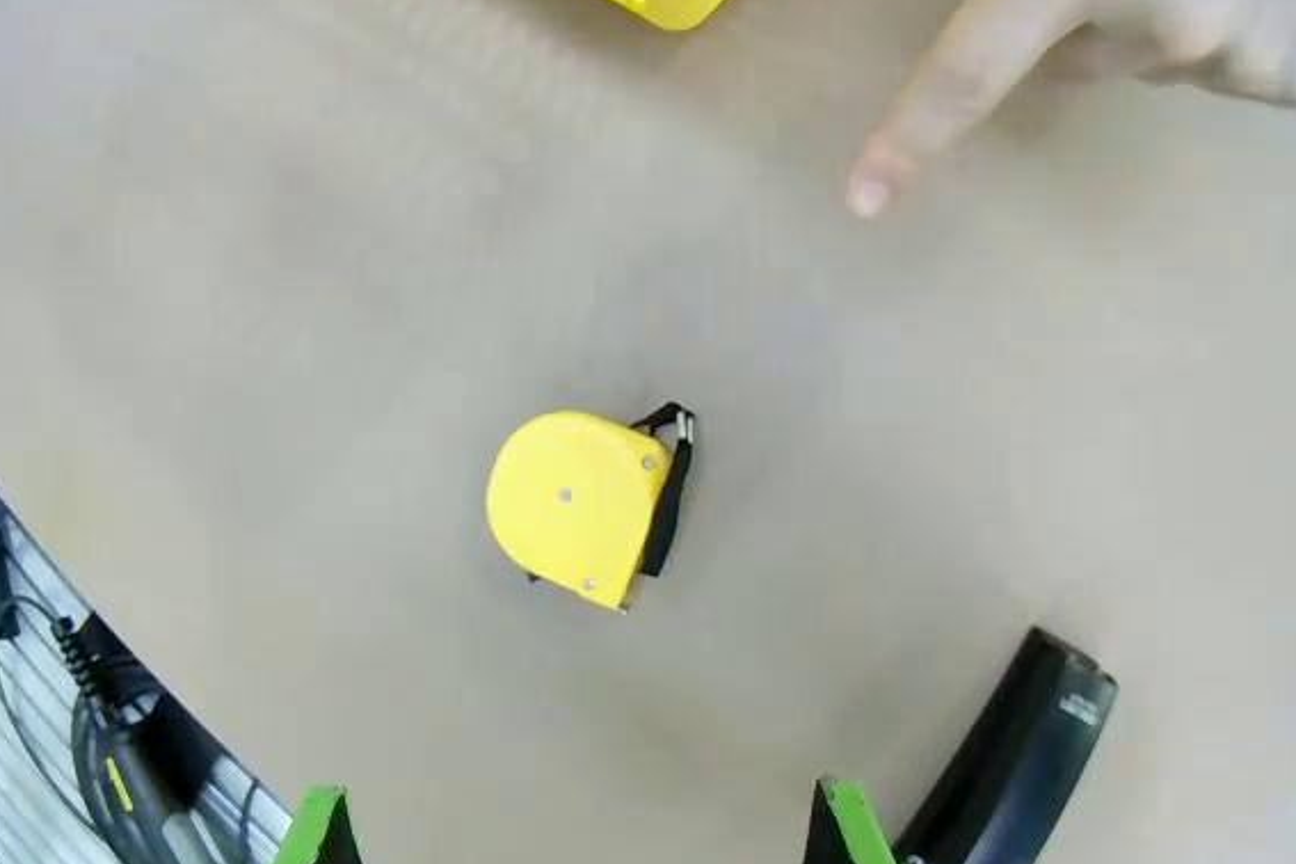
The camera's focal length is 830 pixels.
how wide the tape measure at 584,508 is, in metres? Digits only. 0.064
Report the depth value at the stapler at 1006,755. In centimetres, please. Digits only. 24.8
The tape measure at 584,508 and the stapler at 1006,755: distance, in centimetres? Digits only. 16.8
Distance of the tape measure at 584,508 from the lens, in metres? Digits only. 0.274
